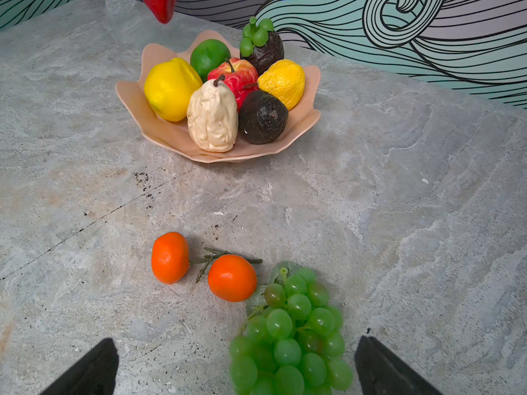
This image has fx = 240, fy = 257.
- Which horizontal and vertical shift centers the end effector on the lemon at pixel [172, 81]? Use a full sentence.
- Depth aside, aligning with the lemon at pixel [172, 81] needs a move of 7.1 centimetres to the left and 8.8 centimetres up.
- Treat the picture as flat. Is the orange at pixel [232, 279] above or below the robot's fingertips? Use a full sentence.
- The orange at pixel [232, 279] appears above the robot's fingertips in the picture.
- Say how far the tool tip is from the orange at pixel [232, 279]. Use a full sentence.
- The distance from the fingertips to the orange at pixel [232, 279] is 10.5 centimetres.
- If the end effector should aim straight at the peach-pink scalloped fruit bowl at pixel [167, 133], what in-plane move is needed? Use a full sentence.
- In the wrist camera view, aligning the jaws with the peach-pink scalloped fruit bowl takes a move of 8.2 centimetres to the left and 3.3 centimetres up.
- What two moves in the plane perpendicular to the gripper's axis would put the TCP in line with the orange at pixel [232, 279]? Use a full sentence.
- To center the orange at pixel [232, 279] on the tool axis, the gripper moves 0.1 centimetres to the left and 4.8 centimetres down.
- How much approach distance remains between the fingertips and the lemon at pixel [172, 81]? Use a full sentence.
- Ignoring sideways offset, the lemon at pixel [172, 81] is ahead of the fingertips along the approach axis by 25.7 centimetres.
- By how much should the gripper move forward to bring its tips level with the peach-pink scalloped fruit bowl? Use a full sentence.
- In the pointing direction, the distance still to close between the jaws and the peach-pink scalloped fruit bowl is 25.1 centimetres.
